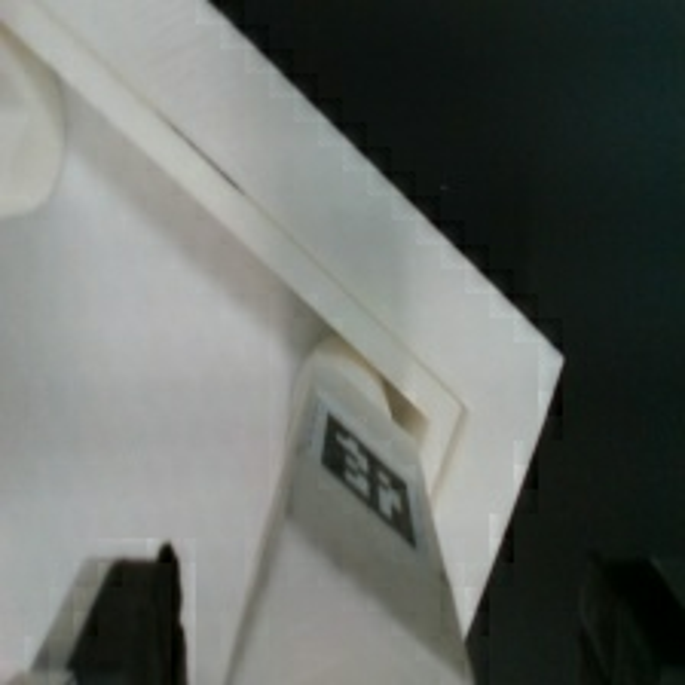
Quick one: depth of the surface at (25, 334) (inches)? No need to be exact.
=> 6
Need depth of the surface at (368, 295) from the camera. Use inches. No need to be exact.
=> 5
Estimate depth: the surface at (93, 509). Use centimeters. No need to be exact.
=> 16
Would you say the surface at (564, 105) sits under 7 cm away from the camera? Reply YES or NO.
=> NO
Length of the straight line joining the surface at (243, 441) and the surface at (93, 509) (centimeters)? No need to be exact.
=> 5
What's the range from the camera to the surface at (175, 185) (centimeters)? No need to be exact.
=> 15
